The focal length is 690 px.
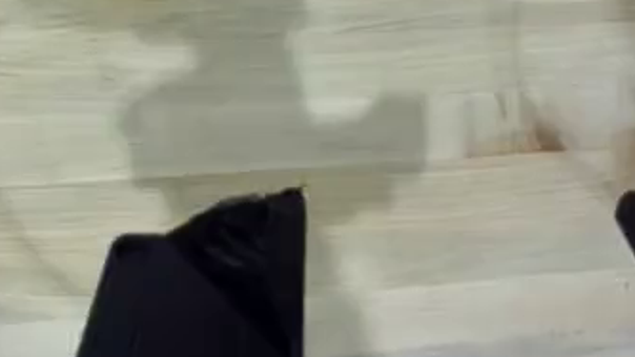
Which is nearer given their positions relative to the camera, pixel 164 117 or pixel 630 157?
pixel 164 117

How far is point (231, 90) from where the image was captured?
0.464 meters

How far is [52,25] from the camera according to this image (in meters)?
0.439

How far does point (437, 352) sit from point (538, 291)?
0.088m

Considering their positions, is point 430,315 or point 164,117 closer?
point 164,117

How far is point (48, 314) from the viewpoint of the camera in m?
0.465

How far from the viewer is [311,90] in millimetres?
473

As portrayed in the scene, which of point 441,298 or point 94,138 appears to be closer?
point 94,138

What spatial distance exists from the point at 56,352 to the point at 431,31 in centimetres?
33.7

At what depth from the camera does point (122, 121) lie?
1.493 ft

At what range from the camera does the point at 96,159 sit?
0.456 meters

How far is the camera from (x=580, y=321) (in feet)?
1.746

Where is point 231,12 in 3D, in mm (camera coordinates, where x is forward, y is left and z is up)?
(457, 57, 110)

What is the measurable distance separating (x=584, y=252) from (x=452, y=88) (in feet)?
0.530

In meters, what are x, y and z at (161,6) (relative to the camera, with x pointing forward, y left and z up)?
(0.449, 0.102, 0.112)

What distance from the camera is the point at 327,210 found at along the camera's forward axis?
0.486 metres

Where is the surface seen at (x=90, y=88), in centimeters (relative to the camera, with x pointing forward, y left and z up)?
(44.9, 14.8, 5.8)

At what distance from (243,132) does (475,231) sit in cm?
18.3

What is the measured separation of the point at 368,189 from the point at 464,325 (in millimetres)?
126

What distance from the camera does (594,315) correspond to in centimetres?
53.3

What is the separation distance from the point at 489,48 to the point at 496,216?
0.397ft
